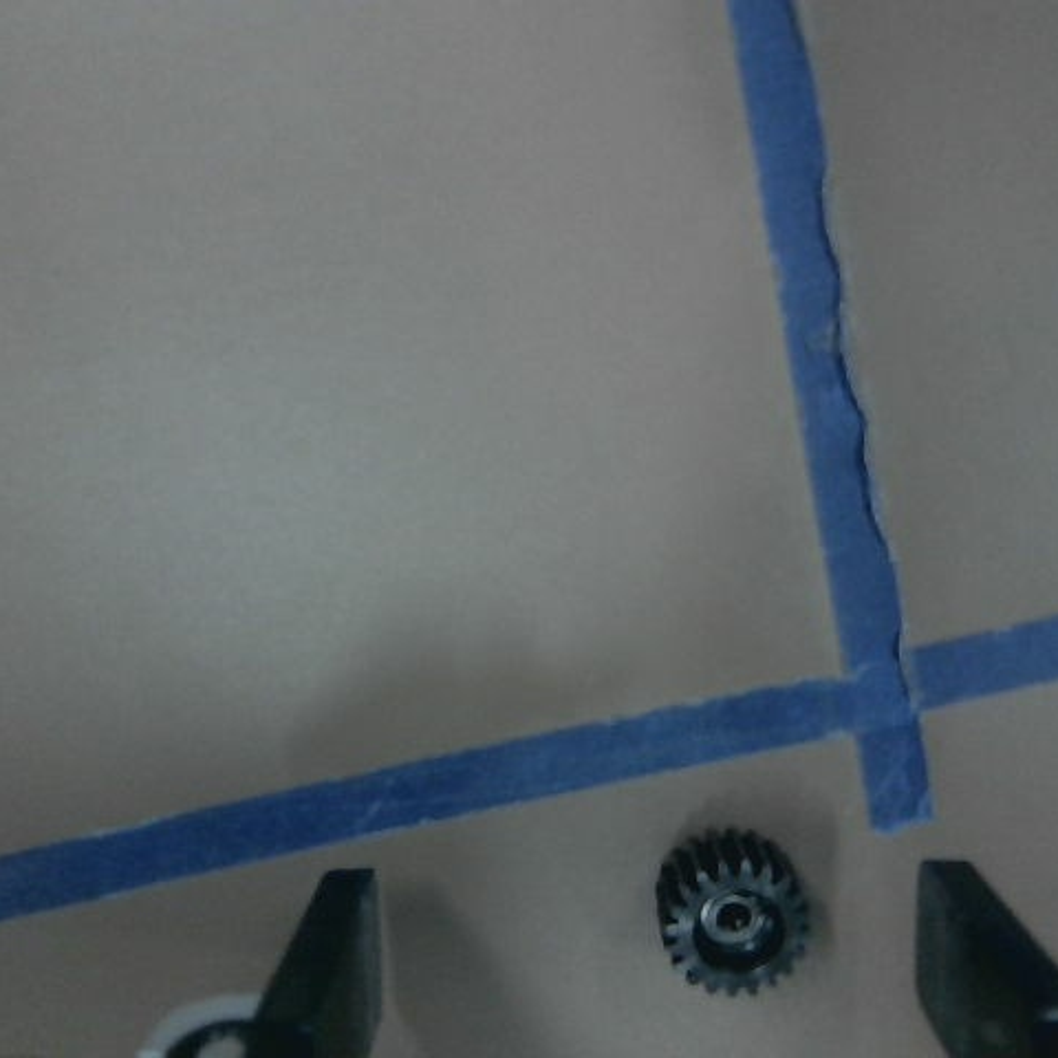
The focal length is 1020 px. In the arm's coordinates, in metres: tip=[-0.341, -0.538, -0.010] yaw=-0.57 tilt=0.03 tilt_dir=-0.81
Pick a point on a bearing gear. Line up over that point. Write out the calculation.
Bearing gear: at (730, 904)
Going straight down, the gripper lands at: (642, 899)
Gap right in the image ≈ 0.013 m
Gap up in the image ≈ 0.002 m
Image right, in the arm's axes = (cos(yaw), sin(yaw)) = (cos(-0.57), sin(-0.57)) = (0.842, -0.540)
Image up, in the arm's axes = (-sin(yaw), cos(yaw)) = (0.540, 0.842)
Move = gap right × image right + gap up × image up = 0.013 × (0.842, -0.540) + 0.002 × (0.540, 0.842) = (0.012, -0.005) m
Target = tip + move = (-0.341, -0.538) + (0.012, -0.005) = (-0.329, -0.543) m
Distance to move = √(0.012² + (-0.005)²) = 0.013 m
Already lined up (within 0.02 m)? 0.013 < 0.02, so yes
